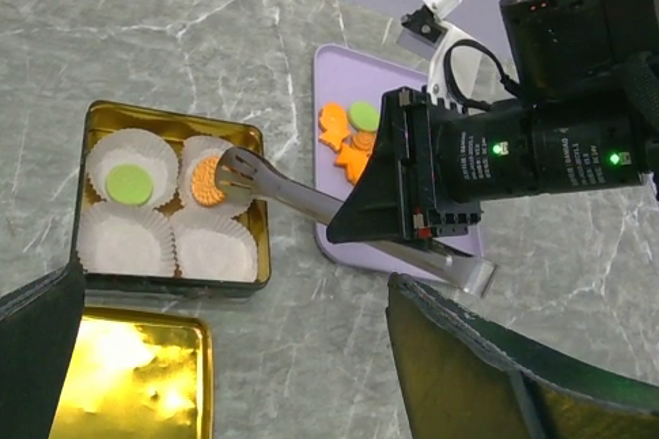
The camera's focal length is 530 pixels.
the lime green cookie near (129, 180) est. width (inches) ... 1.7
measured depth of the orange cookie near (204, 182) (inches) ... 20.7
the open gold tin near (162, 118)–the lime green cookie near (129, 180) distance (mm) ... 69
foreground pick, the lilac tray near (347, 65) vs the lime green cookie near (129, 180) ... lime green cookie
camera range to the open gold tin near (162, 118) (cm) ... 51.8
